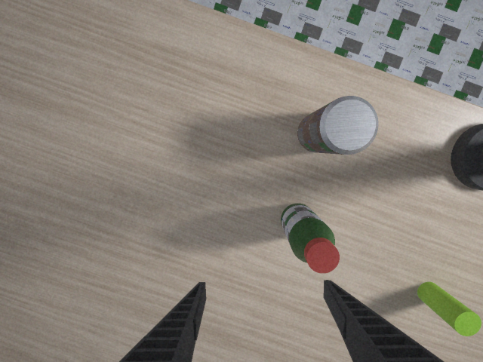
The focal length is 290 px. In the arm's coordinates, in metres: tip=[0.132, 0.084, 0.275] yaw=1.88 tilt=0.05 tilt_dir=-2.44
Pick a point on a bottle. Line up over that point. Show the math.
Bottle: pixel (310, 238)
Going straight down, the gripper lands at: (256, 207)
Gap right in the picture ≈ 0.051 m
Gap up in the picture ≈ -0.006 m
Picture right, in the arm's axes = (cos(yaw), sin(yaw)) = (cos(1.88), sin(1.88)) = (-0.304, 0.953)
Picture up, in the arm's axes = (-sin(yaw), cos(yaw)) = (-0.953, -0.304)
Move = gap right × picture right + gap up × picture up = 0.051 × (-0.304, 0.953) + (-0.006) × (-0.953, -0.304) = (-0.010, 0.050) m
Goal = tip + move = (0.132, 0.084) + (-0.010, 0.050) = (0.122, 0.134) m
Length of the move = √((-0.010)² + 0.050²) = 0.051 m
Lined up before moving (within 0.02 m)? 0.051 ≥ 0.02, so no
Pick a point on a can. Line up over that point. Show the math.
Can: pixel (339, 127)
Going straight down, the gripper lands at: (256, 207)
Gap right in the picture ≈ 0.074 m
Gap up in the picture ≈ 0.100 m
Picture right, in the arm's axes = (cos(yaw), sin(yaw)) = (cos(1.88), sin(1.88)) = (-0.304, 0.953)
Picture up, in the arm's axes = (-sin(yaw), cos(yaw)) = (-0.953, -0.304)
Move = gap right × picture right + gap up × picture up = 0.074 × (-0.304, 0.953) + 0.100 × (-0.953, -0.304) = (-0.118, 0.040) m
Goal = tip + move = (0.132, 0.084) + (-0.118, 0.040) = (0.014, 0.124) m
Length of the move = √((-0.118)² + 0.040²) = 0.125 m
Lined up before moving (within 0.02 m)? 0.125 ≥ 0.02, so no
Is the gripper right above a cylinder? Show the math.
Cylinder: pixel (450, 309)
Going straight down, the gripper lands at: (256, 207)
Gap right in the picture ≈ 0.232 m
Gap up in the picture ≈ -0.116 m
Picture right, in the arm's axes = (cos(yaw), sin(yaw)) = (cos(1.88), sin(1.88)) = (-0.304, 0.953)
Picture up, in the arm's axes = (-sin(yaw), cos(yaw)) = (-0.953, -0.304)
Move = gap right × picture right + gap up × picture up = 0.232 × (-0.304, 0.953) + (-0.116) × (-0.953, -0.304) = (0.040, 0.256) m
Goal = tip + move = (0.132, 0.084) + (0.040, 0.256) = (0.172, 0.340) m
Length of the move = √(0.040² + 0.256²) = 0.259 m
Lined up (within 0.02 m)? 0.259 ≥ 0.02, so no
